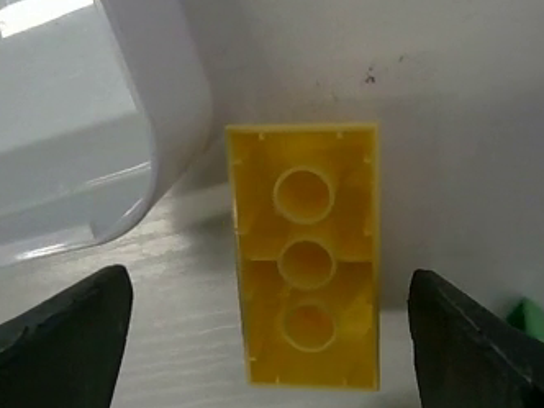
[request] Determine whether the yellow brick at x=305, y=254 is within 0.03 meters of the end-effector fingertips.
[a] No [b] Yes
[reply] b
